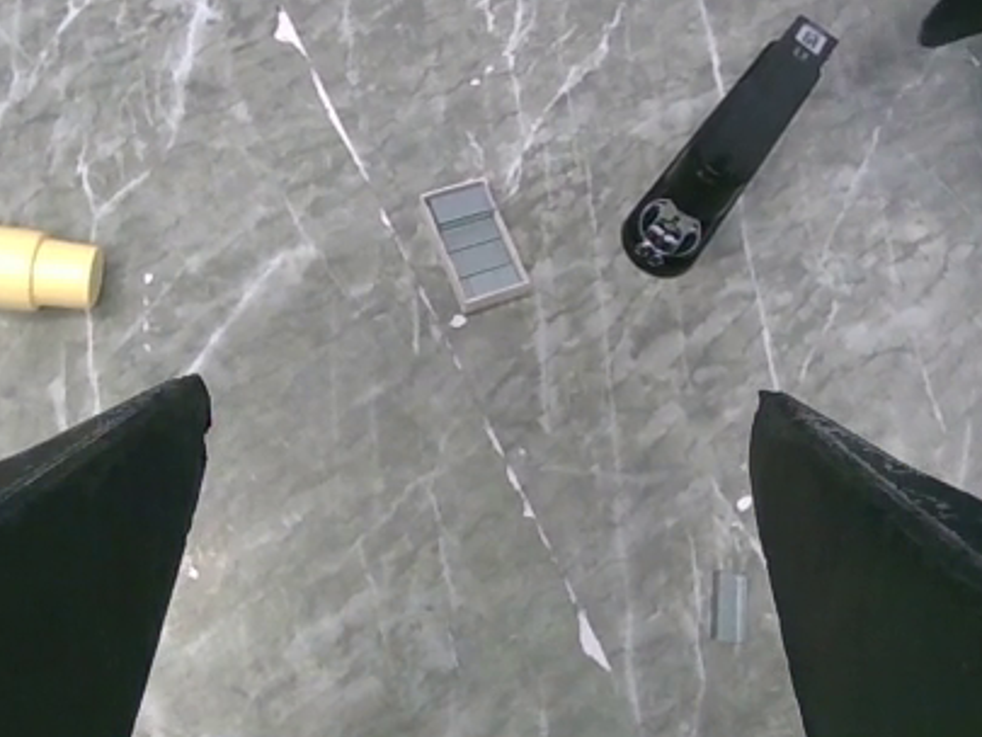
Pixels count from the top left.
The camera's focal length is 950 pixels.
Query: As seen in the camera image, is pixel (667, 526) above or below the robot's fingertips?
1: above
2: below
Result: 2
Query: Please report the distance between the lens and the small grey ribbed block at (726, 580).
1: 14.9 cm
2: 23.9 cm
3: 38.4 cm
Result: 3
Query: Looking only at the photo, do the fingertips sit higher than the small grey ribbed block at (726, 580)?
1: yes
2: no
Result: 1
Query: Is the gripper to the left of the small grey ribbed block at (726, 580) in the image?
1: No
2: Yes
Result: 2
